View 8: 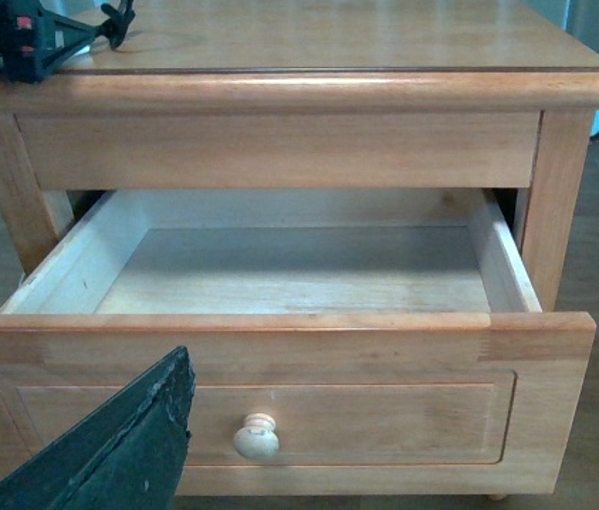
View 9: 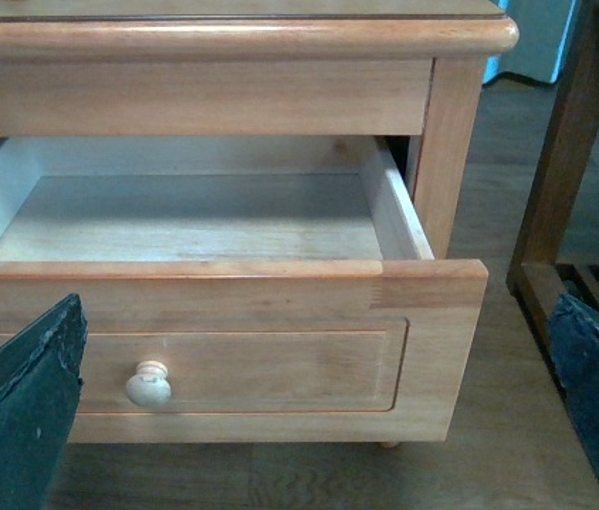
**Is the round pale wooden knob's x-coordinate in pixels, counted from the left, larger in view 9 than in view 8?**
no

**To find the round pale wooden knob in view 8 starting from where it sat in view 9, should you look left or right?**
right

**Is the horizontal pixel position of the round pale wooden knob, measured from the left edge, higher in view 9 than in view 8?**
no

